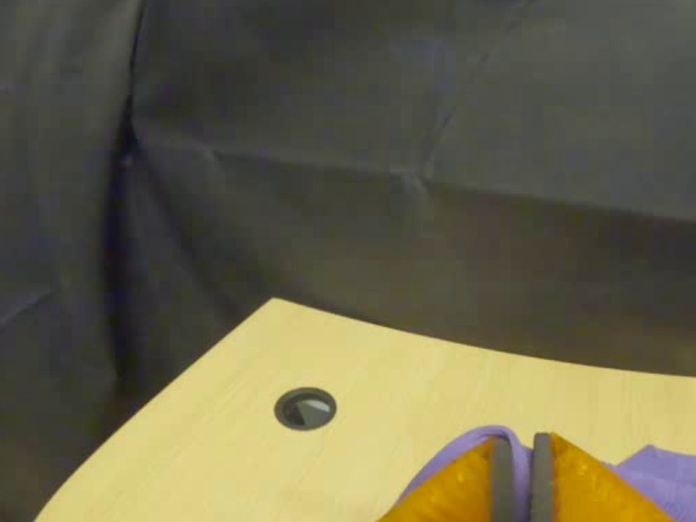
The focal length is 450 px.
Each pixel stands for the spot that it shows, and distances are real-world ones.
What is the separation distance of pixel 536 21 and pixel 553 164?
0.141 metres

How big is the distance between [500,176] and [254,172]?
0.296 metres

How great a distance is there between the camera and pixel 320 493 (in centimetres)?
29.8

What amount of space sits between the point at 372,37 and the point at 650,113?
0.865ft

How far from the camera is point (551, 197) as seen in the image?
1.117 ft

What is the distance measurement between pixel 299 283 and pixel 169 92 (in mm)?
340

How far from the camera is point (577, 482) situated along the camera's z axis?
0.097 meters

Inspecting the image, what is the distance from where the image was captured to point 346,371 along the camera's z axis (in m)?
0.434

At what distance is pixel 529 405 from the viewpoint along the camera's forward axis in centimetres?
35.1

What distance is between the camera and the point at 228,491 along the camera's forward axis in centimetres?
30.5

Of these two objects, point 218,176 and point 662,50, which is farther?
point 218,176

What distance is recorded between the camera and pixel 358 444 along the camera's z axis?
342 mm

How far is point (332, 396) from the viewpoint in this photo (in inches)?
15.82

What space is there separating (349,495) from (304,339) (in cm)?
22.4

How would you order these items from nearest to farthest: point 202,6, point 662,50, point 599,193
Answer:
point 662,50
point 599,193
point 202,6

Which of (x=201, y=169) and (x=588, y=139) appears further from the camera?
(x=201, y=169)

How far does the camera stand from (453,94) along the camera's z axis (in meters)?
0.354

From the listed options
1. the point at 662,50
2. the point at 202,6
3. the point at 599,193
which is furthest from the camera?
the point at 202,6

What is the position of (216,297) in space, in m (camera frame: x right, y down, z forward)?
(-0.218, 0.066, 0.691)

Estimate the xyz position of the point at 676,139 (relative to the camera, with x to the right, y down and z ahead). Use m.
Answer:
(0.243, -0.108, 0.253)

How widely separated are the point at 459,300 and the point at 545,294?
9.4 centimetres

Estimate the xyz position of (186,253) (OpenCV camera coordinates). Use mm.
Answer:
(-264, -9, 672)

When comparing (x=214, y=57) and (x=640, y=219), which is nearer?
(x=640, y=219)
